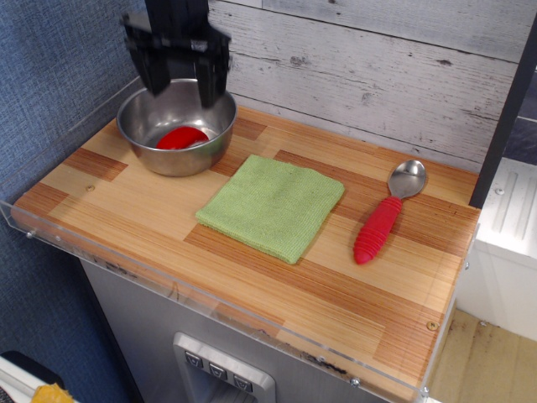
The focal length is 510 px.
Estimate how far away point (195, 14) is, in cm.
40.8
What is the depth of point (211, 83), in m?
0.415
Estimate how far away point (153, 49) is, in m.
0.430
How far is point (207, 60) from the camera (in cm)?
40.3
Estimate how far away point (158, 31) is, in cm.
40.3
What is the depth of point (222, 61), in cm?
40.7
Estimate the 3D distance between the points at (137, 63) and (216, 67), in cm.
7.5
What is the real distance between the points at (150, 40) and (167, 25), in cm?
4.4
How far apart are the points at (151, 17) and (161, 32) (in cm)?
1.3
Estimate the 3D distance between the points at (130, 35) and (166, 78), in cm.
5.1
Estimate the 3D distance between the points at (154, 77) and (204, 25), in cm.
7.1
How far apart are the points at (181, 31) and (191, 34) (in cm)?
0.9
